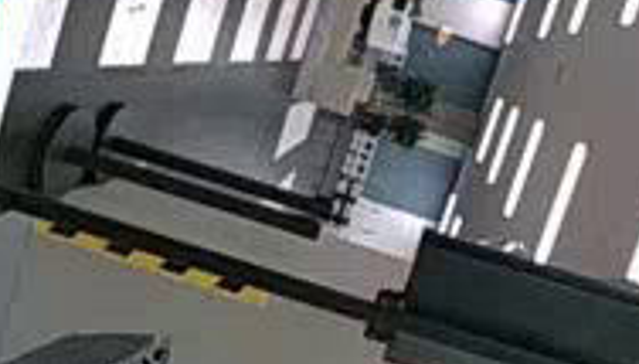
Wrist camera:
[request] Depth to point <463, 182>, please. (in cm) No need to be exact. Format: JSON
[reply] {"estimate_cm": 1092}
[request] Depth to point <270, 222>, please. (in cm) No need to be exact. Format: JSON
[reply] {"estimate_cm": 239}
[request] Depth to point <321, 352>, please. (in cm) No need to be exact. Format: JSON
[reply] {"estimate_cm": 240}
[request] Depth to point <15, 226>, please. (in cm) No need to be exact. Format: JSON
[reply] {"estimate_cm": 231}
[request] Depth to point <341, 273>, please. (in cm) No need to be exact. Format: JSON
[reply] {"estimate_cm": 256}
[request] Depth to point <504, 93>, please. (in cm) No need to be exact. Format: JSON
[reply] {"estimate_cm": 1038}
